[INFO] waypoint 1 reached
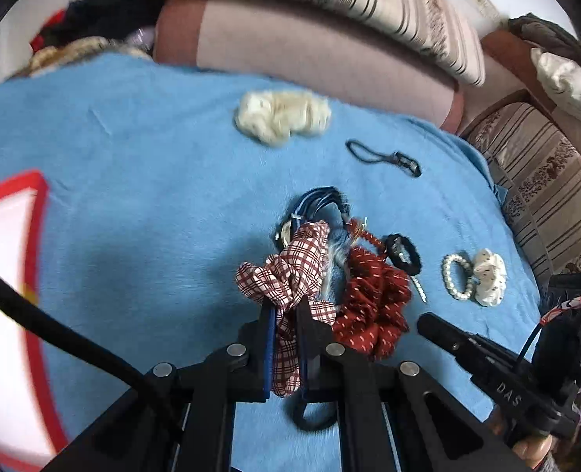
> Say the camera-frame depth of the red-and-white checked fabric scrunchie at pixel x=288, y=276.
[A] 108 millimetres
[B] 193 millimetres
[A]
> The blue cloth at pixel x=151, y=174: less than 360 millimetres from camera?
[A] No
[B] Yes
[B]
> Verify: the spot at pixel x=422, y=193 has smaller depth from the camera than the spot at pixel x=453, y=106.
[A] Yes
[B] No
[A]
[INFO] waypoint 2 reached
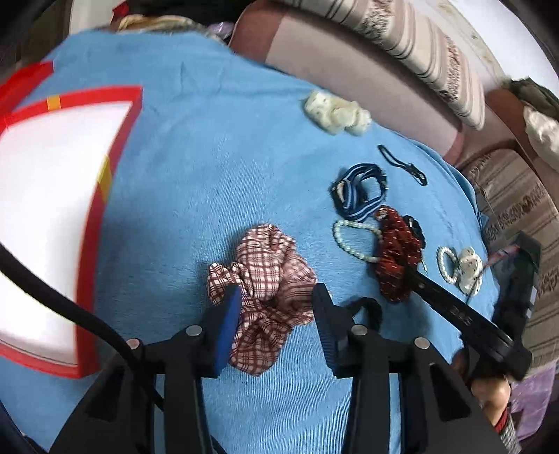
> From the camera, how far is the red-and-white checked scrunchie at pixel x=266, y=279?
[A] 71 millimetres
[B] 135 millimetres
[B]
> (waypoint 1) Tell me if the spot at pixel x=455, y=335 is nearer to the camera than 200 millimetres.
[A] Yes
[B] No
[A]
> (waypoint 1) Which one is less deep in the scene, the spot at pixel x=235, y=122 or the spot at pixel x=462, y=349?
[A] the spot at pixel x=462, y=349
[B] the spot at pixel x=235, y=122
[A]
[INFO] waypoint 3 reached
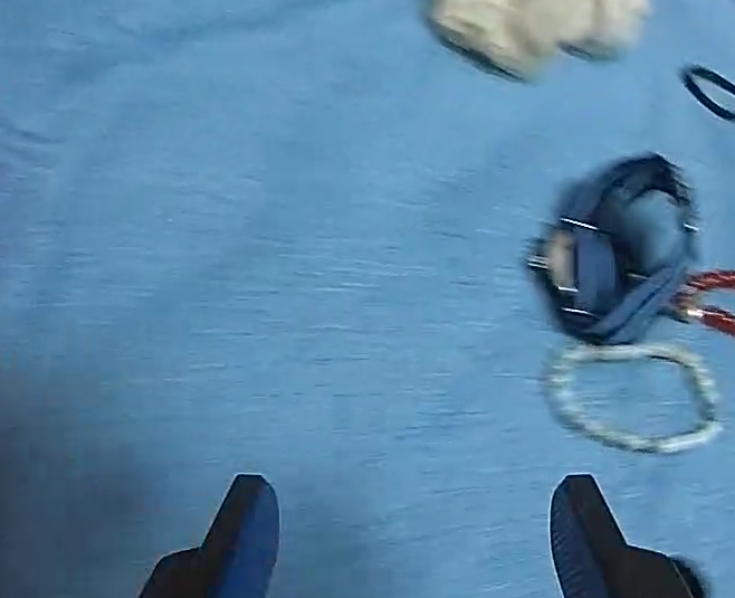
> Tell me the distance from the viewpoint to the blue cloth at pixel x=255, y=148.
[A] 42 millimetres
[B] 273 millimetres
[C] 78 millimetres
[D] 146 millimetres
[B]
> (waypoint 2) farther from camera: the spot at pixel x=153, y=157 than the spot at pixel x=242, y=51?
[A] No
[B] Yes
[A]
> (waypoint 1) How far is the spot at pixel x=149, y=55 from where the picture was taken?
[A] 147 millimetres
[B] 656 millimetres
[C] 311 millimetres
[C]
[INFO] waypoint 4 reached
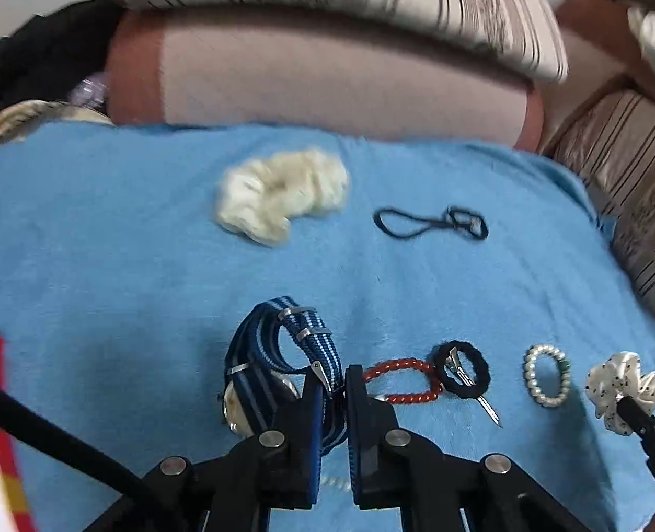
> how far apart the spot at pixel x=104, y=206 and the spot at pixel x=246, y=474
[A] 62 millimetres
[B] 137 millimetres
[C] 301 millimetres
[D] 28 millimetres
[C]
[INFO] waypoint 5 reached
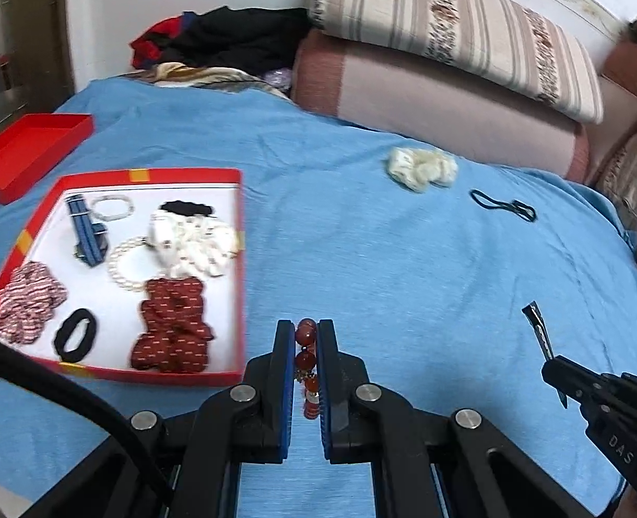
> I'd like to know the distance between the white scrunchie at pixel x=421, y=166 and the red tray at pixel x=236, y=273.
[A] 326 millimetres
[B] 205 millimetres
[A]
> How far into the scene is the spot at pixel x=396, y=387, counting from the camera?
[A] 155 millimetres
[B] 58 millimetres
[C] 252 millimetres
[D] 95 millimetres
[C]
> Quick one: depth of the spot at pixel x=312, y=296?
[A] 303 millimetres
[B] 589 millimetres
[A]
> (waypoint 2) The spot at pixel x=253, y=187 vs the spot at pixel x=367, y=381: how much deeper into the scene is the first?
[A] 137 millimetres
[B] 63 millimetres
[A]
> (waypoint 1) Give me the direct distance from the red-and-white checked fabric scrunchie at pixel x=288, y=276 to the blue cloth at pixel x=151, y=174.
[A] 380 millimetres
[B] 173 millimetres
[B]
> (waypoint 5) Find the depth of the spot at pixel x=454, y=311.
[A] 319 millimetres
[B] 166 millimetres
[A]
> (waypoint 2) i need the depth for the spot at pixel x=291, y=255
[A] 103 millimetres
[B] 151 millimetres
[B]
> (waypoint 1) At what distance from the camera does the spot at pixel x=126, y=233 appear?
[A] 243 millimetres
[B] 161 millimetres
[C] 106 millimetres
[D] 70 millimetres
[B]
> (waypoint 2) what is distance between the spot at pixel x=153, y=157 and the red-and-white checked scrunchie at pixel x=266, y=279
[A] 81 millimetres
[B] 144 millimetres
[B]
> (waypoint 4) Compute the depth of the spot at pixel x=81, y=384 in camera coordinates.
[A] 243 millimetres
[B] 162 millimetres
[B]
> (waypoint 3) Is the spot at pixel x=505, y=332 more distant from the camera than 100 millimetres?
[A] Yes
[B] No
[A]
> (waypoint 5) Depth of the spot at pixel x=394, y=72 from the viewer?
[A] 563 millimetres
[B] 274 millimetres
[A]
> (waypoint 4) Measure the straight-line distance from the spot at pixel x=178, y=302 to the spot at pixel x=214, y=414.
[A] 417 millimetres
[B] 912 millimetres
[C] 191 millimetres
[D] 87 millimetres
[D]
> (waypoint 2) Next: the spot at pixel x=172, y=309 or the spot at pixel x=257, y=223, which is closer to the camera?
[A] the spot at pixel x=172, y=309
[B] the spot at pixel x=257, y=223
[A]
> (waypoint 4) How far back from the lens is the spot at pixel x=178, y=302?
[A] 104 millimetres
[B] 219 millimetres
[B]
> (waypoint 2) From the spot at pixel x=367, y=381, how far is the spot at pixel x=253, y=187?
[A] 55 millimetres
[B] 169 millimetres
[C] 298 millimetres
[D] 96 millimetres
[B]
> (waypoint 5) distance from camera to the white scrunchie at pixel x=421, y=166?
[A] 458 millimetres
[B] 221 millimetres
[A]
